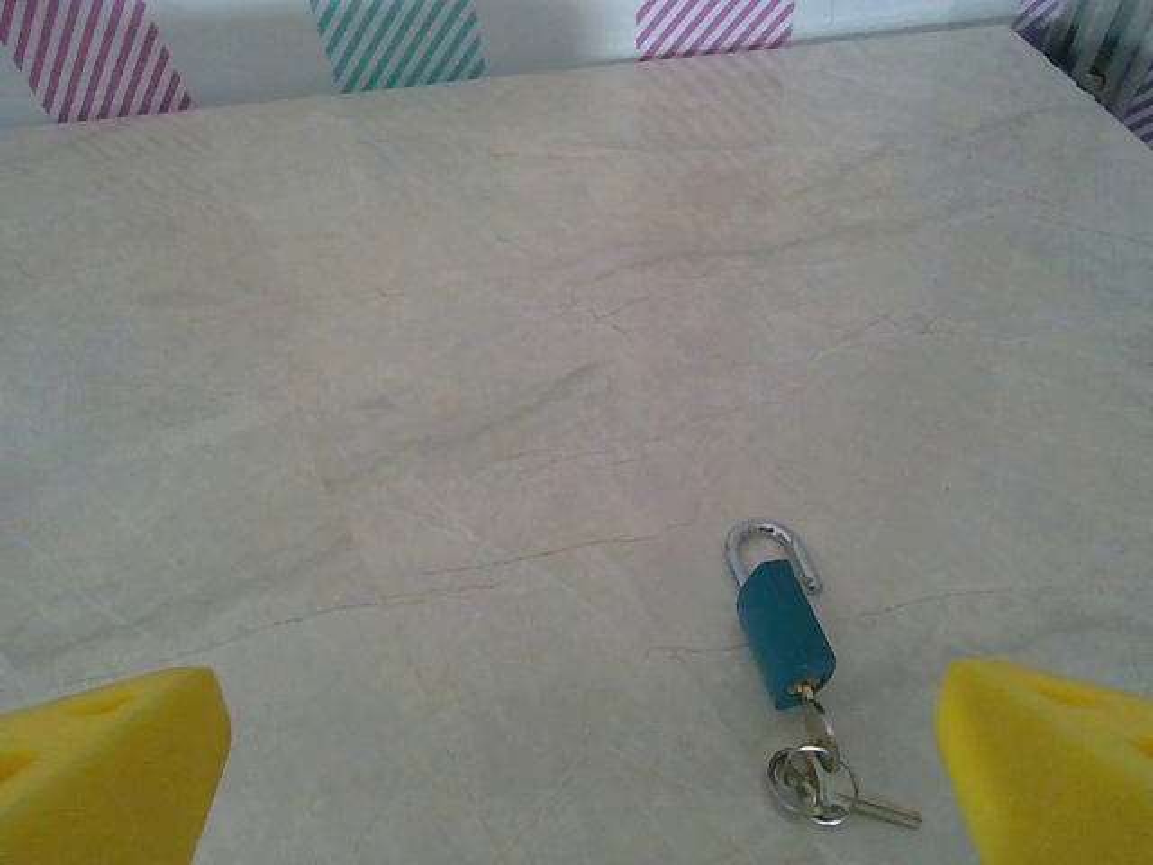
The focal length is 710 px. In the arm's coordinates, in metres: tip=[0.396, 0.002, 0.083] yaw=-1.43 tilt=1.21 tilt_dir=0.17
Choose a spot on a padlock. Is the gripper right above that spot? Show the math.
Padlock: pixel (784, 631)
Spot straight below the gripper: (605, 841)
Error right in the picture ~ 0.040 m
Error up in the picture ~ 0.035 m
Picture right, in the arm's axes = (cos(yaw), sin(yaw)) = (cos(-1.43), sin(-1.43)) = (0.140, -0.990)
Picture up, in the arm's axes = (-sin(yaw), cos(yaw)) = (0.990, 0.140)
Move = error right * picture right + error up * picture up = 0.040 * (0.140, -0.990) + 0.035 * (0.990, 0.140) = (0.040, -0.035) m
Goal = tip + move = (0.396, 0.002) + (0.040, -0.035) = (0.436, -0.033) m
Length of the move = sqrt(0.040**2 + (-0.035)**2) = 0.053 m
Lined up (within 0.02 m)? 0.053 >= 0.02, so no
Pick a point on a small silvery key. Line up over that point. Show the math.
Small silvery key: pixel (815, 712)
Spot straight below the gripper: (605, 841)
Error right in the picture ~ 0.045 m
Error up in the picture ~ 0.020 m
Picture right, in the arm's axes = (cos(yaw), sin(yaw)) = (cos(-1.43), sin(-1.43)) = (0.140, -0.990)
Picture up, in the arm's axes = (-sin(yaw), cos(yaw)) = (0.990, 0.140)
Move = error right * picture right + error up * picture up = 0.045 * (0.140, -0.990) + 0.020 * (0.990, 0.140) = (0.026, -0.042) m
Goal = tip + move = (0.396, 0.002) + (0.026, -0.042) = (0.422, -0.040) m
Length of the move = sqrt(0.026**2 + (-0.042)**2) = 0.049 m
Lined up before the move (within 0.02 m)? 0.049 >= 0.02, so no
